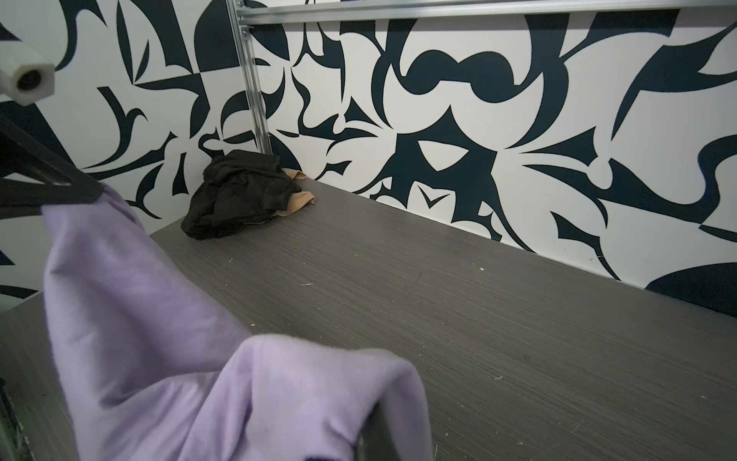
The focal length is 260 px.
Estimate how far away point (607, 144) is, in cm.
43.5
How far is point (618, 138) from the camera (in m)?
0.425
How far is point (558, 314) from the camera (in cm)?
43.2
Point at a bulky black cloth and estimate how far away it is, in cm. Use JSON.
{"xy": [247, 188], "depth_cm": 64.8}
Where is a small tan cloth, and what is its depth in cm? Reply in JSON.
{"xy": [303, 197], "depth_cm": 68.4}
